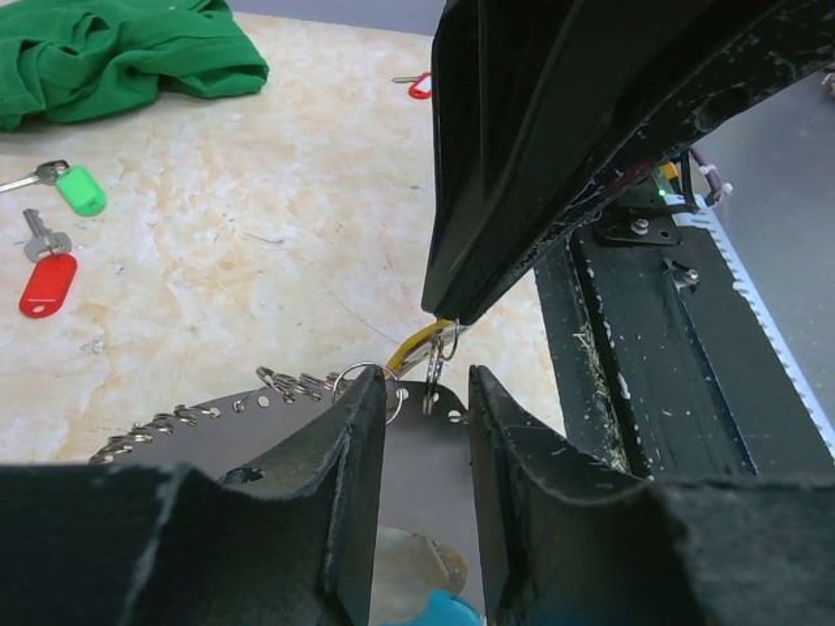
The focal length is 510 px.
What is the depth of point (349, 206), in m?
0.382
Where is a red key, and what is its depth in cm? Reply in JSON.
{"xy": [45, 294], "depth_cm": 29.7}
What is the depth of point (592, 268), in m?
0.372
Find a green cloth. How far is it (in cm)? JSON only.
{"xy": [80, 59], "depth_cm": 36.6}
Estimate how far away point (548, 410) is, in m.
0.295
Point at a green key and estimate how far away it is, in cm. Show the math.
Location: (76, 185)
Edge pixels: (68, 203), (94, 181)
Apparent span = sqrt((94 - 68)^2 + (203 - 181)^2) = 34 px
Physical span: about 2.2 cm
Distance = focal length * physical span / apparent span = 510 * 2.2 / 34 = 33.0 cm
